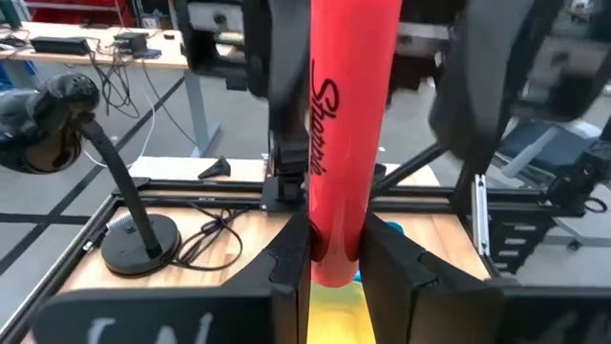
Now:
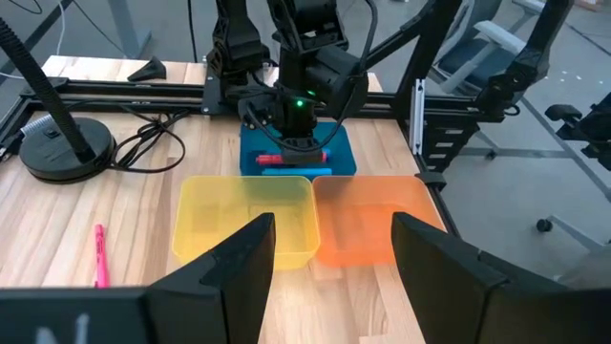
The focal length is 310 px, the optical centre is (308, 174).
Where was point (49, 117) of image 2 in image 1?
[129, 213]
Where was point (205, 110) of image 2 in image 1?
[263, 207]
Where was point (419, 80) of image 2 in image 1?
[479, 176]
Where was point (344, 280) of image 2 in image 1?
out of view
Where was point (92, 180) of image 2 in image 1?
[155, 275]
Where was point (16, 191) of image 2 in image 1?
[92, 283]
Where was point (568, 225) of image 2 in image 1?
out of view
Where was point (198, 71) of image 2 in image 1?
[259, 168]
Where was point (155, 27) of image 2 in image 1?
[224, 119]
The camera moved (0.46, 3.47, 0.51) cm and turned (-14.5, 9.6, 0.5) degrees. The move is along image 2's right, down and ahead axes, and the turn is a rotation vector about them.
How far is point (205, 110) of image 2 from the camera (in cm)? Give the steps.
Match in image 1: (263, 207)
Lens distortion: small
Without the rotation = (263, 207) rotated by (14.5, -9.6, -0.5) degrees = (207, 128)
Parallax in y = 128 − 110 = 18 px
Pixels from centre = 128 − 174 = -46 px
Depth = (focal length × move down − pixels from centre × move ahead) ÷ parallax = (310 × 3.47 − (-46) × 0.51) ÷ 18 = (1075.7 − (-23.46)) ÷ 18 = 1099.16 ÷ 18 = 61.1 cm
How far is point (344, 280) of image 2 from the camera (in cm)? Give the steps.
Match in image 1: out of view, so can't triangulate
Depth ≈ 44.5 cm
